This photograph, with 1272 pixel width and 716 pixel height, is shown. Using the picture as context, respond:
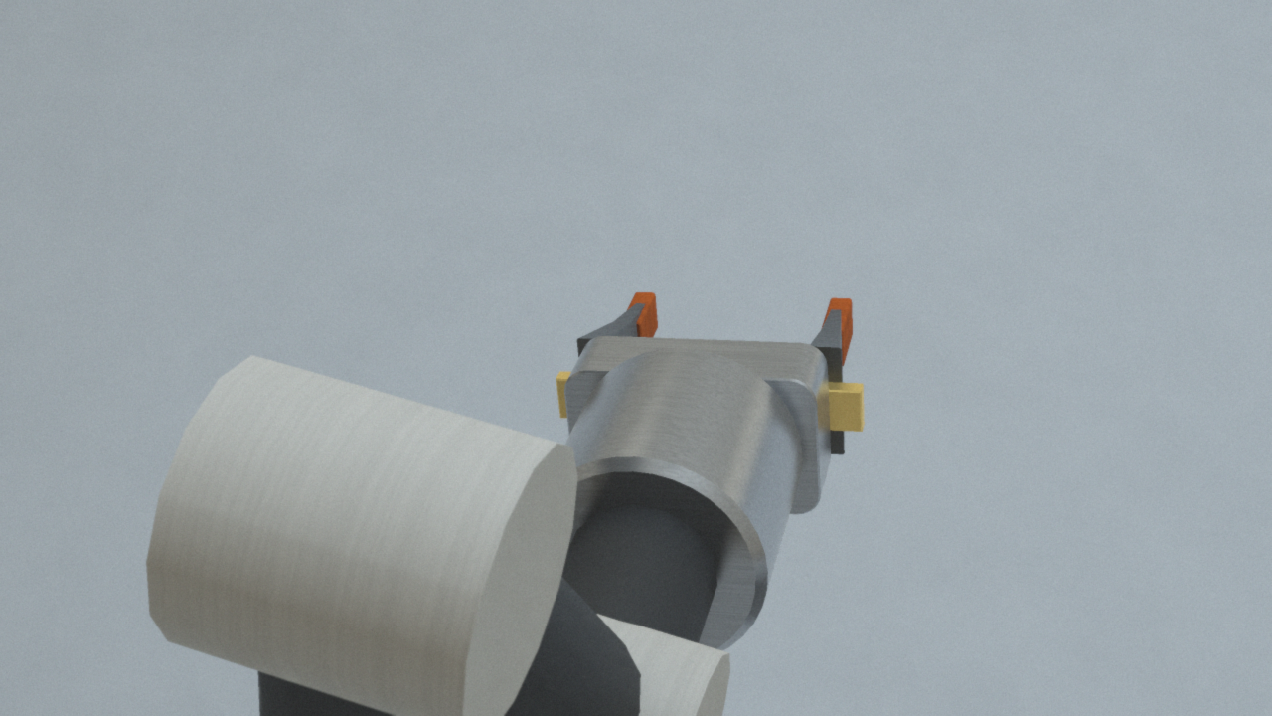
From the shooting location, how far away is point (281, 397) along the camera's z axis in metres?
0.352

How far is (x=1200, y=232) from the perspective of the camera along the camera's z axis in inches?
49.84

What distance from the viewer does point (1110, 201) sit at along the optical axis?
4.213ft

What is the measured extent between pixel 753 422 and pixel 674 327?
0.621 m

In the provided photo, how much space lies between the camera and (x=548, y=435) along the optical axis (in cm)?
113.4

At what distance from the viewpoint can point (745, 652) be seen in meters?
1.034

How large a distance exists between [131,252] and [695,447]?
0.761 metres

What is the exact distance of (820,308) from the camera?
1.210m

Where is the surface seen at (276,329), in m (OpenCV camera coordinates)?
(-0.218, -0.017, 1.186)

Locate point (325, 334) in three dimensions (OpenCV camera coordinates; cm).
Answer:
(-18.8, -1.4, 118.4)

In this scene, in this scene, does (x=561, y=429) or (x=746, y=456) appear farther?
(x=561, y=429)

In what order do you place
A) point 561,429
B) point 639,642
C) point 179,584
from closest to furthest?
point 179,584, point 639,642, point 561,429

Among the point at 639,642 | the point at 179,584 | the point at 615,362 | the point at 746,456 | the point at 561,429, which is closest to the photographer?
the point at 179,584

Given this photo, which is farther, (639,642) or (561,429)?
(561,429)

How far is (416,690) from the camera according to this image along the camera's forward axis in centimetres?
34.1

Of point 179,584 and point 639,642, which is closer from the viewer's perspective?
point 179,584

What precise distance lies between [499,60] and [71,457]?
1.417 feet

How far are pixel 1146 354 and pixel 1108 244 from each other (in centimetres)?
9.7

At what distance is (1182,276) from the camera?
1237 mm

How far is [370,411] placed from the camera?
353 millimetres

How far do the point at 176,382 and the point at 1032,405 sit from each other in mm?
506

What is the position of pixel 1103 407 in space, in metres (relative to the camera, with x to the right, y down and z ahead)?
(0.277, 0.029, 1.159)
